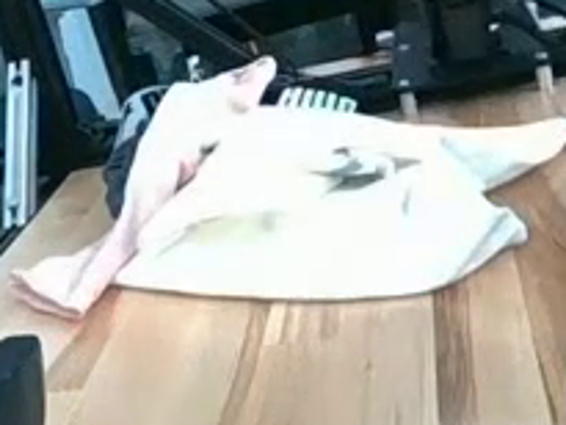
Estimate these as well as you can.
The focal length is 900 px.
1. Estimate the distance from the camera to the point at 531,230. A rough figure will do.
504mm
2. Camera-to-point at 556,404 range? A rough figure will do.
368mm
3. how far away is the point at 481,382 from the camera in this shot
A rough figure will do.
393mm
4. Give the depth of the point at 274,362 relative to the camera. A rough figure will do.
447mm
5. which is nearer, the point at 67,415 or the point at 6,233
The point at 67,415
